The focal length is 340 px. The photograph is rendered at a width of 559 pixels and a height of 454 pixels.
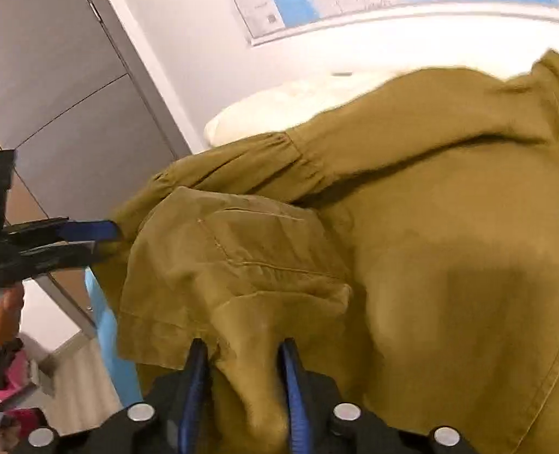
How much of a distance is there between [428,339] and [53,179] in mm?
1568

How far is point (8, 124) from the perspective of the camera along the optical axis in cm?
105.9

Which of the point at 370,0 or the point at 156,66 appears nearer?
the point at 370,0

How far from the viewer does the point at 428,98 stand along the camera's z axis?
0.665ft

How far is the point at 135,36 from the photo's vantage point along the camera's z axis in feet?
3.945

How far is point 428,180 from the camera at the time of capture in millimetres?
202

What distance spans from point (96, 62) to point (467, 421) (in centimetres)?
160.1

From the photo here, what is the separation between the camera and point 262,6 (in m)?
0.619

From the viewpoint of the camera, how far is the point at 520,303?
0.428 ft

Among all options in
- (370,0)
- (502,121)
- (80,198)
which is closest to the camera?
(502,121)

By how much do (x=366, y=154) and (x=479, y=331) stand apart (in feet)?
0.418

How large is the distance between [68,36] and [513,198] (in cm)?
159.8

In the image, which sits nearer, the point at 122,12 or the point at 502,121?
the point at 502,121

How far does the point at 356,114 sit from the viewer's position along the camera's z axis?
20.9 cm

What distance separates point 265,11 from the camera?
623 millimetres

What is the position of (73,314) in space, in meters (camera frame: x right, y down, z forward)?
(-0.983, 0.401, 1.353)

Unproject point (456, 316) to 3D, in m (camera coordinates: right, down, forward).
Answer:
(0.086, 0.040, 0.142)

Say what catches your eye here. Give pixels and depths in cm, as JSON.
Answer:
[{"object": "floor", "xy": [84, 382], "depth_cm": 118.1}, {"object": "large mustard button-up shirt", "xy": [457, 240], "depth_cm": 16.6}, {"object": "grey door", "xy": [31, 50], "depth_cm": 100.6}]
